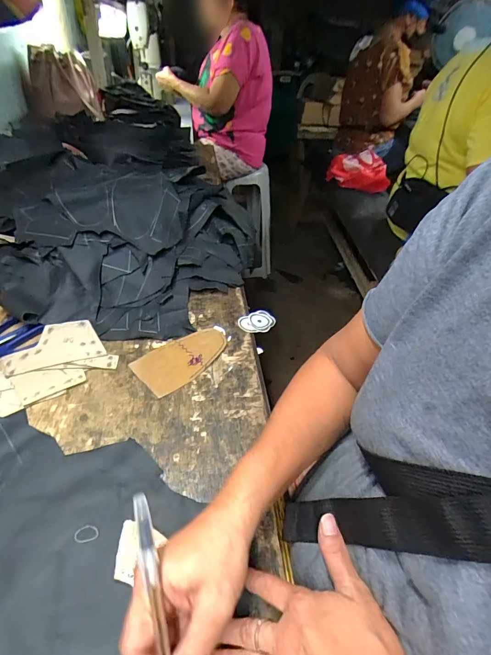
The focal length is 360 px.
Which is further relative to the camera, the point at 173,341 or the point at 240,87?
the point at 240,87

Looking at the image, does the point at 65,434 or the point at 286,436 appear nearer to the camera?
the point at 286,436

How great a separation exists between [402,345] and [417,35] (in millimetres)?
2085

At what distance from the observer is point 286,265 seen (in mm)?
2026

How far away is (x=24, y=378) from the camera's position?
0.461 m

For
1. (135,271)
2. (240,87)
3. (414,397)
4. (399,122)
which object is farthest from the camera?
(399,122)

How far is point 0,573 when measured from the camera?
0.303 m

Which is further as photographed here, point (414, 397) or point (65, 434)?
point (65, 434)

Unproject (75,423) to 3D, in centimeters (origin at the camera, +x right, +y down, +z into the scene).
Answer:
(-20.3, 11.5, 42.5)

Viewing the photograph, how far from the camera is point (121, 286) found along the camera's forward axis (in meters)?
0.587

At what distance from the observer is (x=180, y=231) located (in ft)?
2.212

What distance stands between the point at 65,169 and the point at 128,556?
0.736 meters

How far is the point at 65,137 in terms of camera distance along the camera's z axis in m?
0.833

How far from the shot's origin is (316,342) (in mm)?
1753

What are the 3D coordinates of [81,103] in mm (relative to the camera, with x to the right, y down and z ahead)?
(-592, -810, 1284)

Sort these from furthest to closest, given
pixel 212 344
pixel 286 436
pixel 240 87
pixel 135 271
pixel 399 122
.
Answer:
1. pixel 399 122
2. pixel 240 87
3. pixel 135 271
4. pixel 212 344
5. pixel 286 436

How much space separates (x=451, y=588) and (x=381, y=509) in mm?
58

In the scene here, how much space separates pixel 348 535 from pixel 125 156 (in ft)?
2.560

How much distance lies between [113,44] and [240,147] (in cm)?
75.4

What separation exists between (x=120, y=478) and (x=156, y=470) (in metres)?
0.036

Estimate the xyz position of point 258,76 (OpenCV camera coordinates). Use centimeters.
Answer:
(5.3, -101.9, 144.4)

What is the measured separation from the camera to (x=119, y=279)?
0.593 metres

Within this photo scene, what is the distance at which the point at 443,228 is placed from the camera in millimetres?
243
